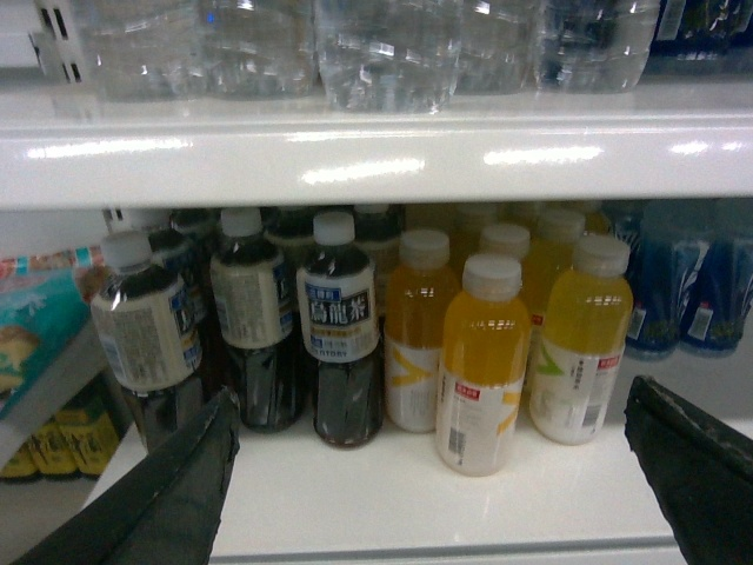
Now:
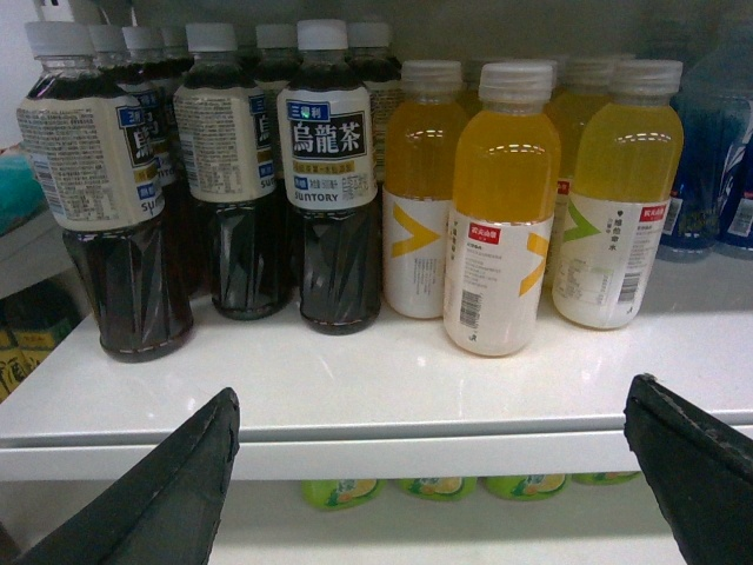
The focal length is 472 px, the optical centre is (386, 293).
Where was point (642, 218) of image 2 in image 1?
[600, 367]
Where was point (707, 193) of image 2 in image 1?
[667, 307]
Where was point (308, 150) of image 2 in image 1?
[323, 320]
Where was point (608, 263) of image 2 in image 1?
[573, 398]
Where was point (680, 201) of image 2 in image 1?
[644, 312]
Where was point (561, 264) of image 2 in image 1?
[536, 389]
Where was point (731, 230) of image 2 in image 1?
[690, 332]
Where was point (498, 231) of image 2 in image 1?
[478, 392]
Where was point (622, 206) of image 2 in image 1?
[583, 357]
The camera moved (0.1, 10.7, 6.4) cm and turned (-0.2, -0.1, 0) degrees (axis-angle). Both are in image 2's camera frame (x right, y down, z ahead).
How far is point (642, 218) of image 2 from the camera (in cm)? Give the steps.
Same point in image 1: (600, 367)
Lens distortion: small
Without the rotation = (600, 367) rotated by (0.2, 0.1, 0) degrees = (601, 365)
Parallax in y = 365 − 218 = 147 px
Pixels from centre = 365 − 293 = 72 px
Depth = (focal length × move down − pixels from centre × move ahead) ÷ parallax = (472 × 10.7 − 72 × 6.4) ÷ 147 = (5050.4 − 460.8) ÷ 147 = 4589.6 ÷ 147 = 31.2 cm
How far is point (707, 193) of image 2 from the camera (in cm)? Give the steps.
Same point in image 1: (667, 307)
Lens distortion: small
Without the rotation = (667, 307) rotated by (0.2, 0.1, 0) degrees = (668, 305)
Parallax in y = 305 − 193 = 112 px
Pixels from centre = 305 − 293 = 12 px
Depth = (focal length × move down − pixels from centre × move ahead) ÷ parallax = (472 × 10.7 − 12 × 6.4) ÷ 112 = (5050.4 − 76.8) ÷ 112 = 4973.6 ÷ 112 = 44.4 cm
